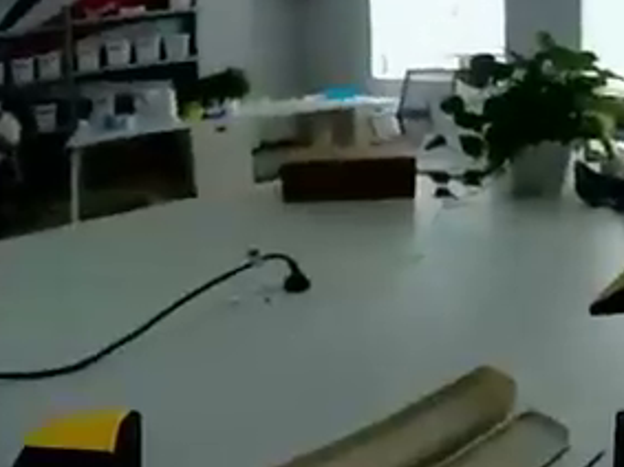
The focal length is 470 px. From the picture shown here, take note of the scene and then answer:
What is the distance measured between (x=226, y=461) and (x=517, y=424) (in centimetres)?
25.5

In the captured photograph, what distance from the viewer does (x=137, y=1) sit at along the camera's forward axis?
16.058 feet

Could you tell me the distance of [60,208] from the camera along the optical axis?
13.115 feet

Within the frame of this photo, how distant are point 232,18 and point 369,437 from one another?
5718 millimetres

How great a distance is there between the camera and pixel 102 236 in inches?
37.41

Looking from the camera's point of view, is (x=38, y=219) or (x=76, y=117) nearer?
(x=38, y=219)

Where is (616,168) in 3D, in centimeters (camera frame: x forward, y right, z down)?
(89.8, 69.0, -14.4)

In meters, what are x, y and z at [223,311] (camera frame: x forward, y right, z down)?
(0.621, -0.121, 0.105)

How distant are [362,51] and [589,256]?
413.1cm

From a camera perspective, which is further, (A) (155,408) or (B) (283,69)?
(B) (283,69)

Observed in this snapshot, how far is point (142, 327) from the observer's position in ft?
1.83

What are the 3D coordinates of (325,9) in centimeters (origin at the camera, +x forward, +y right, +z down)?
(487.4, 7.4, -251.7)

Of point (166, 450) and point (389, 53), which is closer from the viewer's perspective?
point (166, 450)

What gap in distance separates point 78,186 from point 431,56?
9.667ft

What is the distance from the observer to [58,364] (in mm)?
507

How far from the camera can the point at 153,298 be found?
26.28 inches

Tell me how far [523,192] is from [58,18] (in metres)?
5.69

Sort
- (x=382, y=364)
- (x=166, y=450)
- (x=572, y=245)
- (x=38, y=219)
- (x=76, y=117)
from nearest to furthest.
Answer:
(x=166, y=450), (x=382, y=364), (x=572, y=245), (x=38, y=219), (x=76, y=117)

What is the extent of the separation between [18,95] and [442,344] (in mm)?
5919

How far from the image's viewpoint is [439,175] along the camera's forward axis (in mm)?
988

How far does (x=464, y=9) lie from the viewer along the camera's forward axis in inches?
118.54

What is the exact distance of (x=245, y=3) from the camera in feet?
17.17

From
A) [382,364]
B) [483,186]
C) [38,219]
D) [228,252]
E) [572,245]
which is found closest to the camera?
[382,364]
